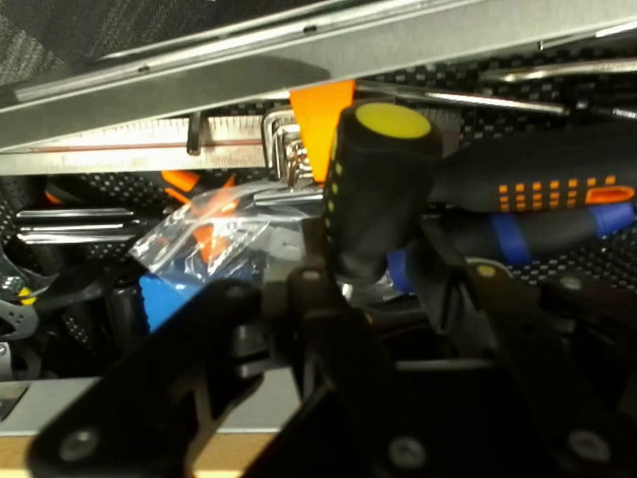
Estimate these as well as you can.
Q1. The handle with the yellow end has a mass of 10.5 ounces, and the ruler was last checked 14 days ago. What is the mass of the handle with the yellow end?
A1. Its mass is 10.5 ounces.

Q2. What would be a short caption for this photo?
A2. Gripper over a drawer of tools

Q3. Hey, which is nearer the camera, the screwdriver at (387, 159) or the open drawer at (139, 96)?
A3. Of the screwdriver at (387, 159) and the open drawer at (139, 96), the shallower in depth is the screwdriver.

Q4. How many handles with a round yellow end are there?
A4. One

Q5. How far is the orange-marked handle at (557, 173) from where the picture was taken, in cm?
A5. By my estimate, the orange-marked handle at (557, 173) is 19.7 cm from the camera.

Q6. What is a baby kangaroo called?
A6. A joey

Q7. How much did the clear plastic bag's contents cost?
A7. I can't tell the cost from the photo.

